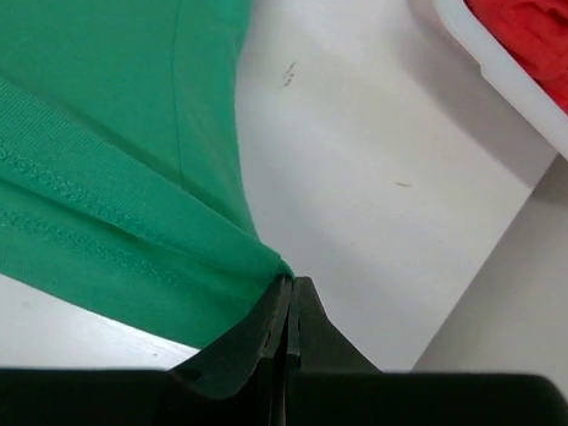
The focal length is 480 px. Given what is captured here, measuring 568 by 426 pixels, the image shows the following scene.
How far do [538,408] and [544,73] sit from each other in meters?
0.299

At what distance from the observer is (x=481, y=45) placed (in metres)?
0.235

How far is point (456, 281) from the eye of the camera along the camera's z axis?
402 millimetres

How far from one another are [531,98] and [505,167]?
14.5cm

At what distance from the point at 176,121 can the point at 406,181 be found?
0.180m

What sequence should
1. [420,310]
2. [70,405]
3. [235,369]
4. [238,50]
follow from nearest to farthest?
[70,405] < [235,369] < [238,50] < [420,310]

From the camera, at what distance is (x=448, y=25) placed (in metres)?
0.230

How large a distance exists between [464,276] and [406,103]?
16.1 centimetres

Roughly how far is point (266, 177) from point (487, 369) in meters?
0.251

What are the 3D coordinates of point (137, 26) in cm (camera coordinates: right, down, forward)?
(-7.9, -10.1, 26.5)

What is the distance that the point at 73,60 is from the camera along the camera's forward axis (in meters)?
0.255

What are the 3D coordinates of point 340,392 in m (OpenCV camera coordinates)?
(0.004, 0.012, 0.032)

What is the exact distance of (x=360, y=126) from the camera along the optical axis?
34.2 cm

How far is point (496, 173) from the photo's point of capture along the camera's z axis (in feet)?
1.258

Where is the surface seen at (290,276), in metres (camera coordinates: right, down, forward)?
(0.002, 0.019, 0.144)

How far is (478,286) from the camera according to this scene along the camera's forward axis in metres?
0.416

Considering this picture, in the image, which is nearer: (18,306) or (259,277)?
(259,277)

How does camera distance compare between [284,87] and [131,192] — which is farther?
[284,87]

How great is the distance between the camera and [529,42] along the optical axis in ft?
0.890

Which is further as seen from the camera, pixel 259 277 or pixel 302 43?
pixel 302 43

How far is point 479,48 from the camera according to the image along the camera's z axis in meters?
0.235

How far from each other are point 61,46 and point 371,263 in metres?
0.253

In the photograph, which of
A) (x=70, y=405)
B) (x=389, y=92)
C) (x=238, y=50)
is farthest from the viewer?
(x=389, y=92)
